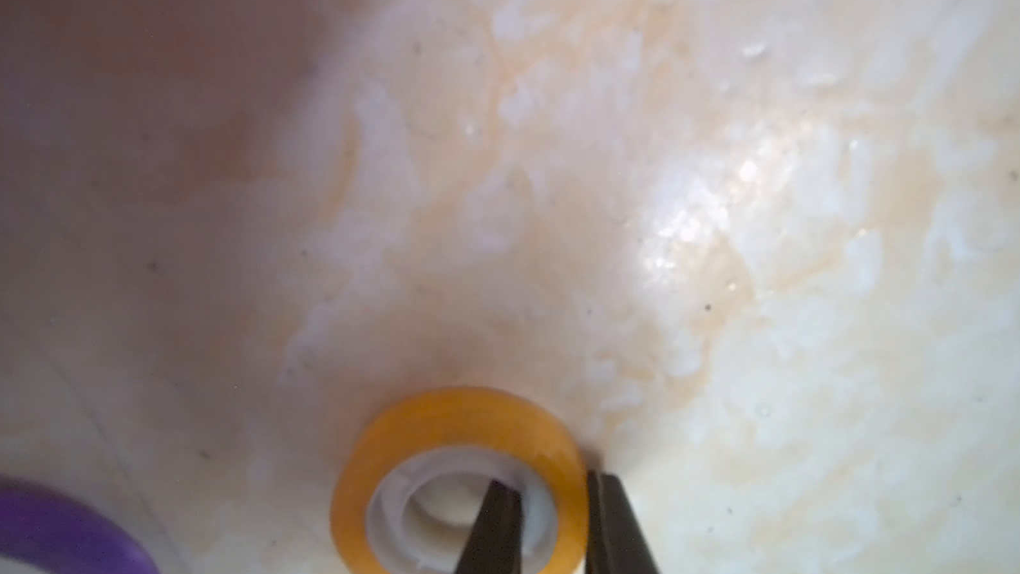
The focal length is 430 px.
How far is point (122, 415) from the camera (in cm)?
8.6
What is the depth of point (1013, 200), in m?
0.08
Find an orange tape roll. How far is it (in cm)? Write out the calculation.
Location: (461, 437)
Opposite edges: (332, 507), (585, 493)
Span in pixels = √((585 - 332)² + (507 - 493)²) = 253 px
True span ≈ 5.2 cm
Depth = focal length × true span / span in pixels = 430 × 5.2 / 253 = 8.8 cm
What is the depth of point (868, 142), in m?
0.08
